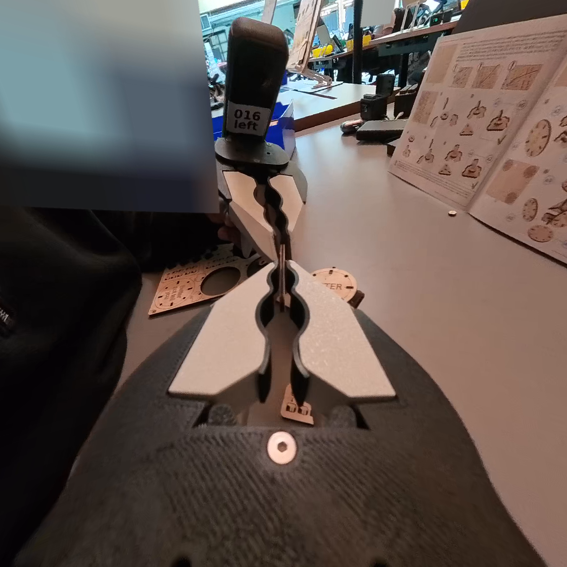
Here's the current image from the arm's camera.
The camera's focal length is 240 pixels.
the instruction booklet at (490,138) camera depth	10.5 in
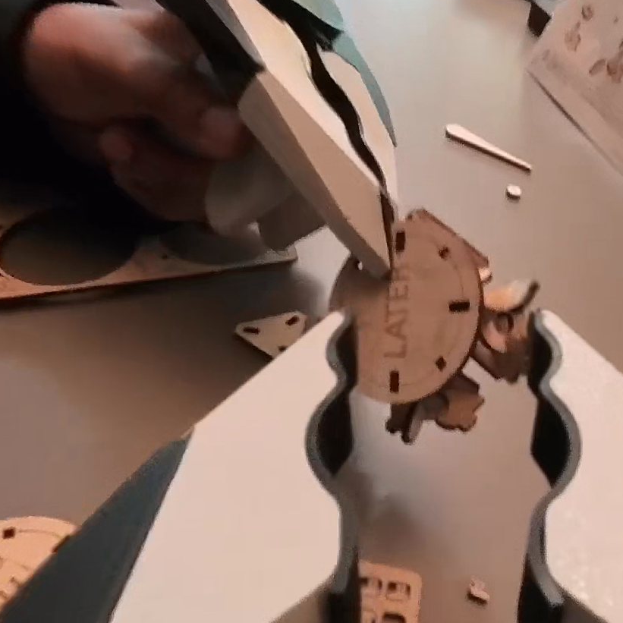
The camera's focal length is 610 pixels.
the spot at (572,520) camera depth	2.8 in
